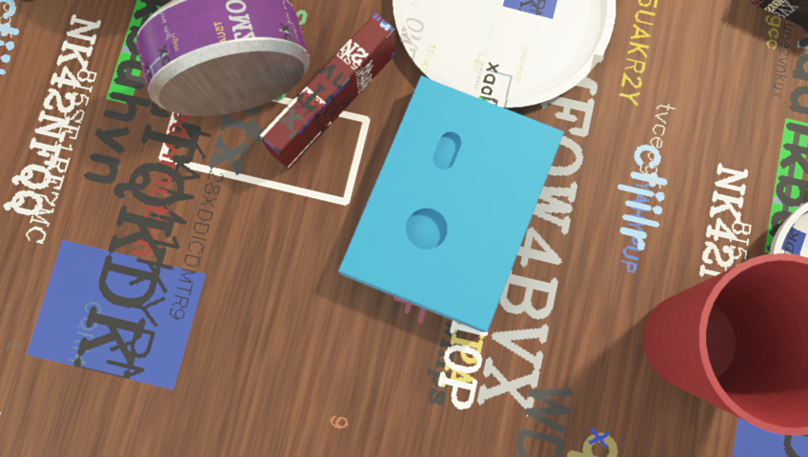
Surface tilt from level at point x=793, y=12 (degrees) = 90
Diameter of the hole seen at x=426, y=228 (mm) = 23
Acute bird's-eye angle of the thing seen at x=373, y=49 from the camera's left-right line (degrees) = 49
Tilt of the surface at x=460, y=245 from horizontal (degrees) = 0
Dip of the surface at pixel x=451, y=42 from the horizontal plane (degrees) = 0
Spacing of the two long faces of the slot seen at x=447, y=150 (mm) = 12
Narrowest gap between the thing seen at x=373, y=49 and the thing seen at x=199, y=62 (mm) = 7
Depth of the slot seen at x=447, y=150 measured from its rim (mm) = 5
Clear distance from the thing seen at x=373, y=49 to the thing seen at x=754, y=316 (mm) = 204
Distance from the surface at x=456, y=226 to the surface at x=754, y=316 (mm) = 164
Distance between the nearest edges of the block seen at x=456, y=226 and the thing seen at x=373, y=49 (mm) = 25
